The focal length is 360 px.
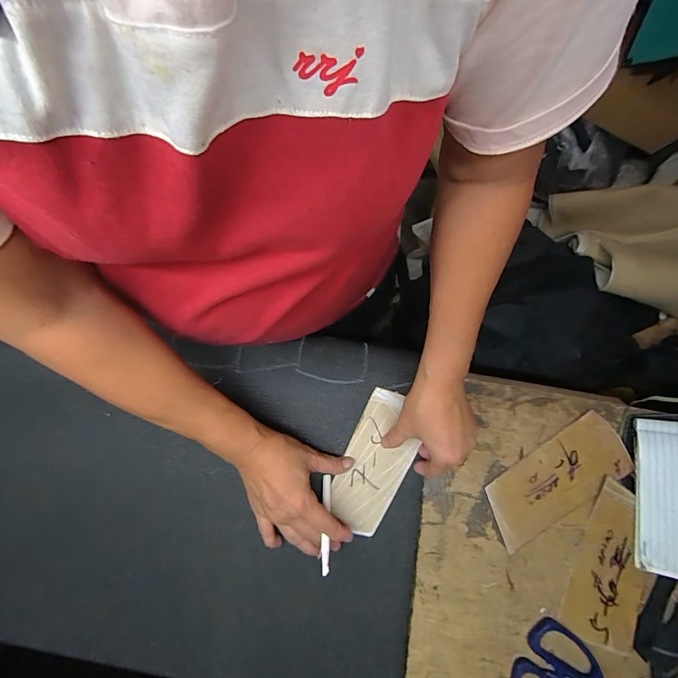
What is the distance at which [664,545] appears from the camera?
0.362 metres

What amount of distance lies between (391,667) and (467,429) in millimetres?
259

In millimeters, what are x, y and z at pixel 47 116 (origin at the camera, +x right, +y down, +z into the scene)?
(-107, -82, 133)

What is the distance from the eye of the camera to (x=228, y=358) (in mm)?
419

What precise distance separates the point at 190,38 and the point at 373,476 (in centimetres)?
38.7

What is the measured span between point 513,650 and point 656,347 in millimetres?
651

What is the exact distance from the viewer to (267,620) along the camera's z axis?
1.212 ft

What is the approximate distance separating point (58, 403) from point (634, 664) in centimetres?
68.0

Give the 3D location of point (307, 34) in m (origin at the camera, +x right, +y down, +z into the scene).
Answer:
(-0.012, -0.111, 0.132)

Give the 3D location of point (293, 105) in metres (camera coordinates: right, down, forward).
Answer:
(-0.019, -0.099, 0.154)

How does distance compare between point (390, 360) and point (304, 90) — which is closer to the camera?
point (304, 90)

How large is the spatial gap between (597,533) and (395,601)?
0.741 ft

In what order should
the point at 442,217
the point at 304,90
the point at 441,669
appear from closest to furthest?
the point at 304,90 → the point at 442,217 → the point at 441,669

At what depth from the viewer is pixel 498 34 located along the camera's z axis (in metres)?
0.162

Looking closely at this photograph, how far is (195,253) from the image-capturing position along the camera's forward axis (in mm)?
222

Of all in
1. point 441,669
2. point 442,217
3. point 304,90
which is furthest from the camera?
point 441,669

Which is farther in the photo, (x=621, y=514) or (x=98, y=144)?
(x=621, y=514)

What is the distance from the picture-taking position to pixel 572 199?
823mm

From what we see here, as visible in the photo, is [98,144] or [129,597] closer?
[98,144]

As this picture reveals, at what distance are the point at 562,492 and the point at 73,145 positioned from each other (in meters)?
0.494

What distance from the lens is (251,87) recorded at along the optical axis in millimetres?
147

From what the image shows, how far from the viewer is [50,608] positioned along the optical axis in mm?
377

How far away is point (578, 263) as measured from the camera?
0.647m
